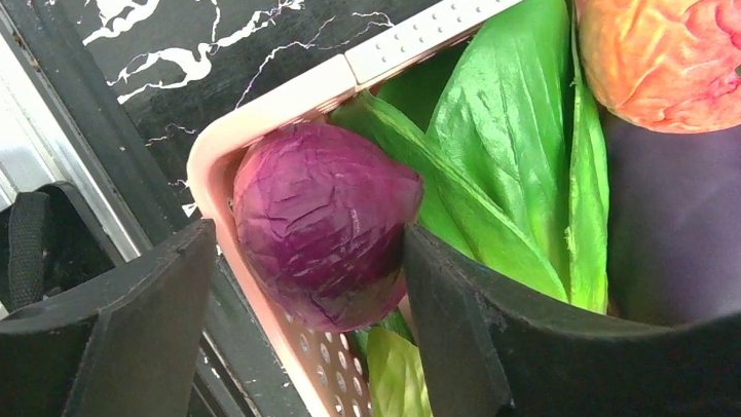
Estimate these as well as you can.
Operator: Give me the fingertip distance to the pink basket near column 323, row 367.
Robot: Around 5.4 cm.
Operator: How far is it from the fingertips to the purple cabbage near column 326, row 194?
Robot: Around 2.7 cm.
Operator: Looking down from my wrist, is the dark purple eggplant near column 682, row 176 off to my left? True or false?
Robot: False.
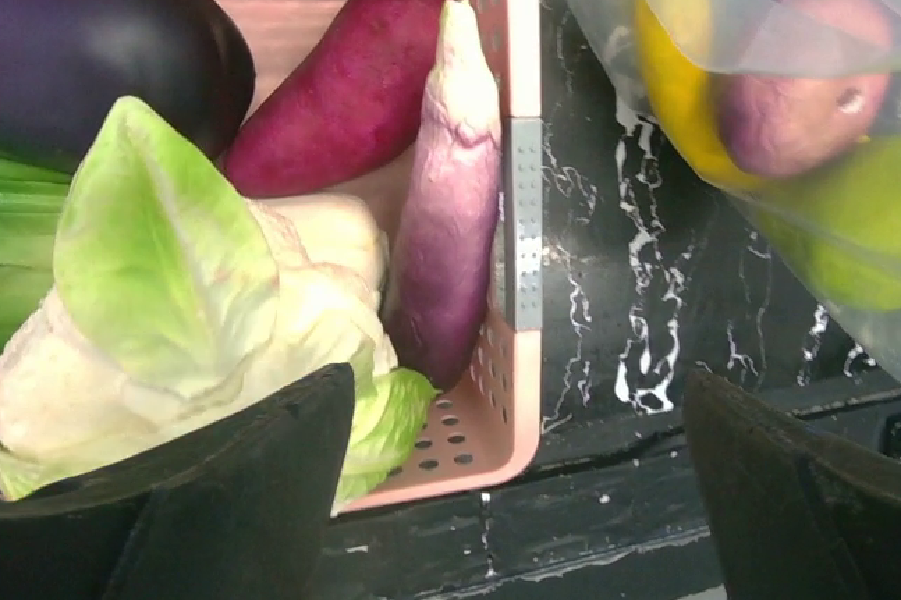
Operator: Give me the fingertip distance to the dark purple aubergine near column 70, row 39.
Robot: Around 16.1 cm.
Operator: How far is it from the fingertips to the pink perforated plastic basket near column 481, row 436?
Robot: Around 12.3 cm.
